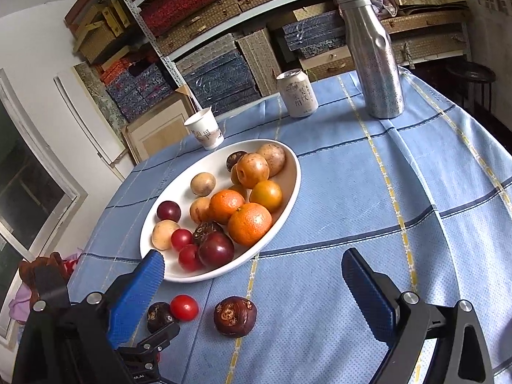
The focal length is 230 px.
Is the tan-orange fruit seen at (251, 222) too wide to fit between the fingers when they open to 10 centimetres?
No
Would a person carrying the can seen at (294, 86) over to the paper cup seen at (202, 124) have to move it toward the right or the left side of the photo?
left
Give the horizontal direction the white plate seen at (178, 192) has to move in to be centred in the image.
right
